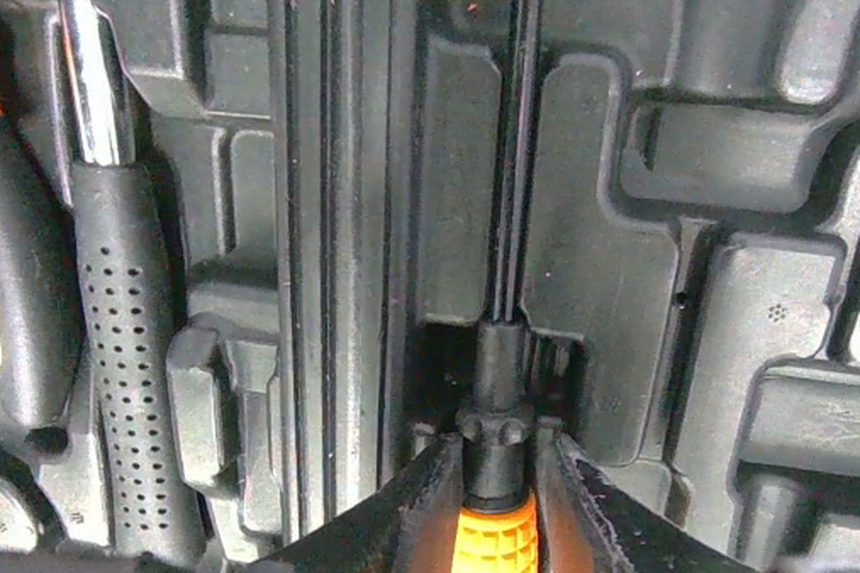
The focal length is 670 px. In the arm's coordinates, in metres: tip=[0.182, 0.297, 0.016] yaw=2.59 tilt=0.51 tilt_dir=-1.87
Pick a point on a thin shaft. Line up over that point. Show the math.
Thin shaft: at (518, 90)
Going straight down, the gripper lands at: (500, 451)
Error right in the picture ~ 0.005 m
Error up in the picture ~ 0.074 m
Picture right, in the arm's axes = (cos(yaw), sin(yaw)) = (cos(2.59), sin(2.59)) = (-0.852, 0.524)
Picture up, in the arm's axes = (-sin(yaw), cos(yaw)) = (-0.524, -0.852)
Move = error right * picture right + error up * picture up = 0.005 * (-0.852, 0.524) + 0.074 * (-0.524, -0.852) = (-0.043, -0.060) m
Goal = tip + move = (0.182, 0.297) + (-0.043, -0.060) = (0.139, 0.237) m
Length of the move = sqrt((-0.043)**2 + (-0.060)**2) = 0.074 m
Already lined up (within 0.02 m)? 0.074 >= 0.02, so no
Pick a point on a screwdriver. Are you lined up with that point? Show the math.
Screwdriver: at (121, 258)
Going straight down, the gripper lands at: (500, 451)
Error right in the picture ~ -0.073 m
Error up in the picture ~ 0.044 m
Picture right, in the arm's axes = (cos(yaw), sin(yaw)) = (cos(2.59), sin(2.59)) = (-0.852, 0.524)
Picture up, in the arm's axes = (-sin(yaw), cos(yaw)) = (-0.524, -0.852)
Move = error right * picture right + error up * picture up = -0.073 * (-0.852, 0.524) + 0.044 * (-0.524, -0.852) = (0.039, -0.076) m
Goal = tip + move = (0.182, 0.297) + (0.039, -0.076) = (0.221, 0.221) m
Length of the move = sqrt(0.039**2 + (-0.076)**2) = 0.085 m
Lined up (within 0.02 m)? 0.085 >= 0.02, so no
